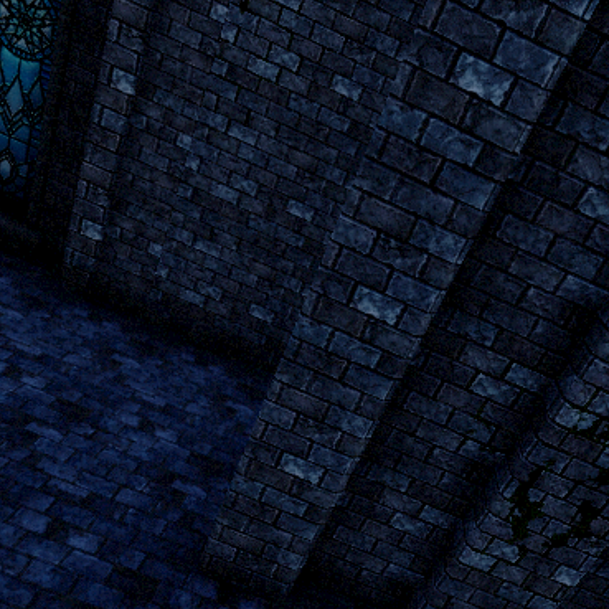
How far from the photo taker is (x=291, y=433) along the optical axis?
13.1ft

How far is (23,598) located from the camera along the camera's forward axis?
4.15 meters

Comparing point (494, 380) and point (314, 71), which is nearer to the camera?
point (494, 380)

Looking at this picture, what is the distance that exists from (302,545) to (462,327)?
2.26 meters

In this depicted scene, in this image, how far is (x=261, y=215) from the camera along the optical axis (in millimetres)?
6884

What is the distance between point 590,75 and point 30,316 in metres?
6.67

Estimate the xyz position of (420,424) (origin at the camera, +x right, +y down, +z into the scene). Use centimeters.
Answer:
(93, 95, 405)

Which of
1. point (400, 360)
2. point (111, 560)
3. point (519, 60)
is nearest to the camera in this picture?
point (519, 60)

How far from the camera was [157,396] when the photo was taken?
6514 millimetres

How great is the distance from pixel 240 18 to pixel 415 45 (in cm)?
391

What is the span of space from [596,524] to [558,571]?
1.83ft

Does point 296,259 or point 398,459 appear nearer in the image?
point 398,459

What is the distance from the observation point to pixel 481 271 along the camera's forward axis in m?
3.51

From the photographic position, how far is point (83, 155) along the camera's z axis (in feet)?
24.1

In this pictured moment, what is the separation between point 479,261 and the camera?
3484 millimetres

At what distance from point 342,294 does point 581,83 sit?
1.95m

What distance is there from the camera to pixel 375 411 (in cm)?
376

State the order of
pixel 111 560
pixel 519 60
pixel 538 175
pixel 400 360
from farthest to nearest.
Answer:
pixel 111 560, pixel 400 360, pixel 538 175, pixel 519 60

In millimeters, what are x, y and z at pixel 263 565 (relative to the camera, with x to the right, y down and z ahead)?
(-315, 2216, 4545)

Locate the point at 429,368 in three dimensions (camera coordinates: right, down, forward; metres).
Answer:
(0.96, 0.49, 3.86)

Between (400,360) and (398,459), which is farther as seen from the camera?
(398,459)

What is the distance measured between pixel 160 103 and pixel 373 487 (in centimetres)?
508

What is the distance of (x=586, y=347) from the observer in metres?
3.40
